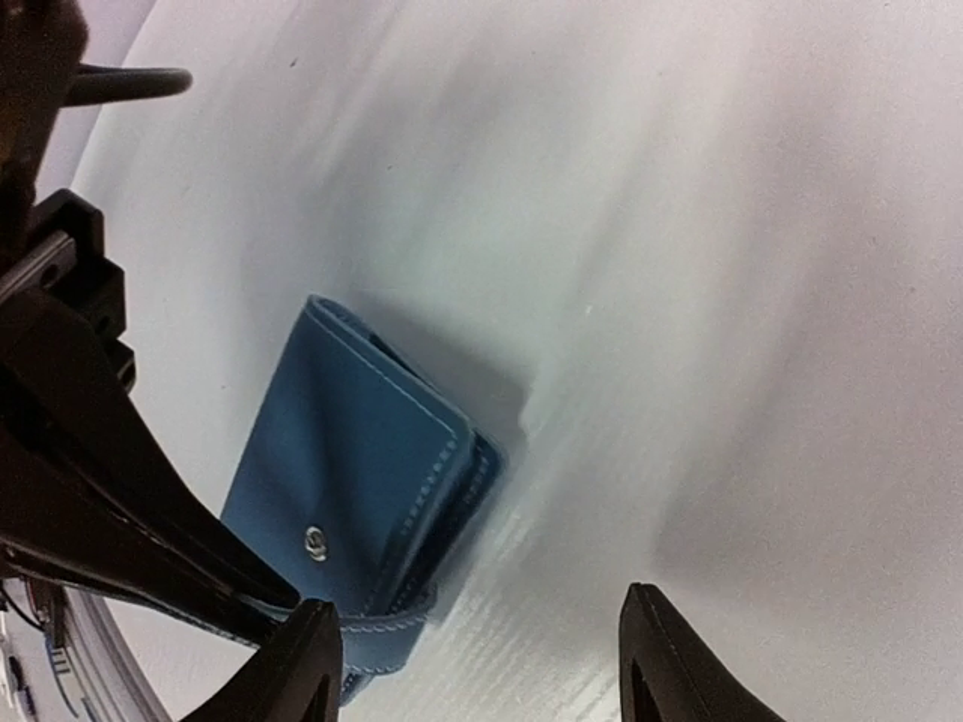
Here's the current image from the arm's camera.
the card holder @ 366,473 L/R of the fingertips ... left
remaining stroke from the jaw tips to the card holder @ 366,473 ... 3.4 centimeters
